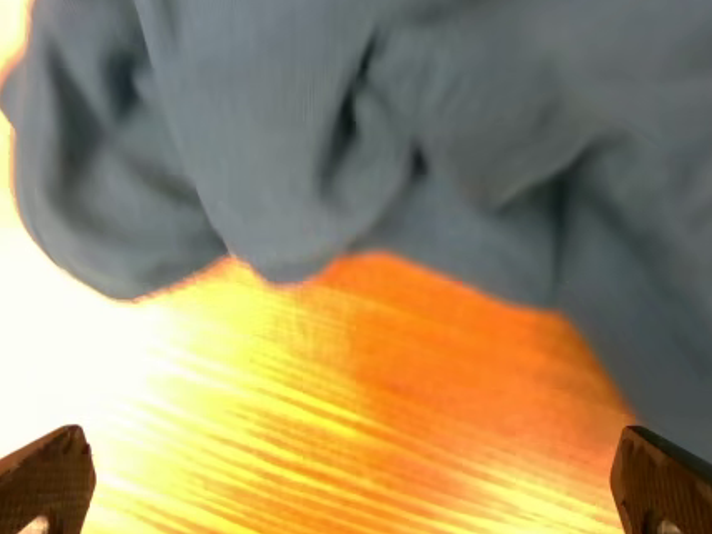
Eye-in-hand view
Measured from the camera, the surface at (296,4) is 8.0 inches away.
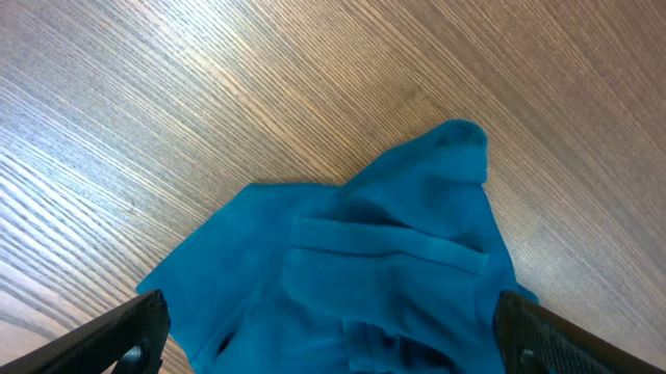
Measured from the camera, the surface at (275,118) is 9.3 inches away.
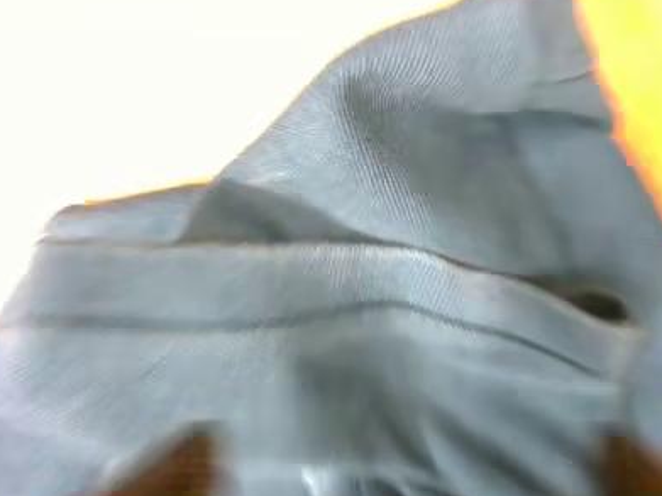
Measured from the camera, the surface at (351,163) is 5.4 inches away.
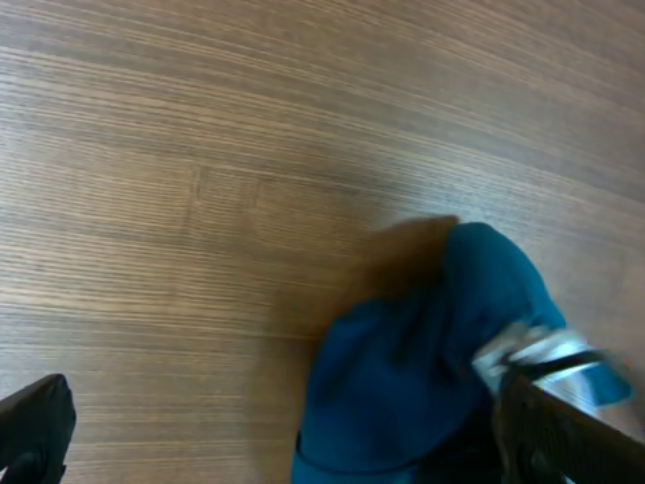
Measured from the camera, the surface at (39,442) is 3.1 inches away.
